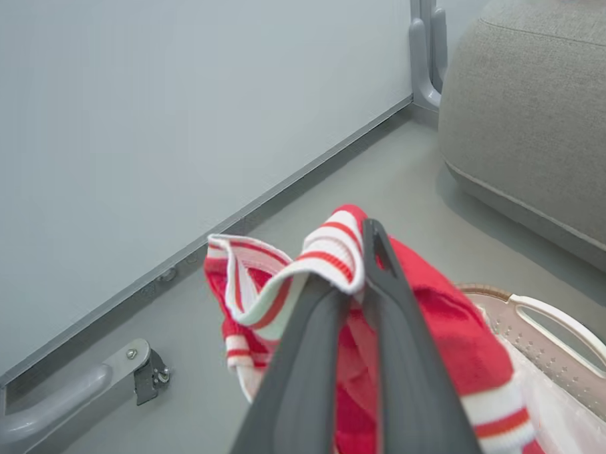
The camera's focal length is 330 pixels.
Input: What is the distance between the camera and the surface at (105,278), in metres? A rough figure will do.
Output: 0.55 meters from the camera.
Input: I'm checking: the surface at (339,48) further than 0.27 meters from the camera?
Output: yes
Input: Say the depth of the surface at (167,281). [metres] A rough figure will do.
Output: Somewhere near 0.67 meters.
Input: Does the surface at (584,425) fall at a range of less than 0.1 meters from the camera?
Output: no
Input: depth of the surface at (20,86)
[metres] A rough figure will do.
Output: Roughly 0.37 meters.
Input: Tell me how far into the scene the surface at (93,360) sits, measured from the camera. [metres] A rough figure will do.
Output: I'd say 0.60 meters.
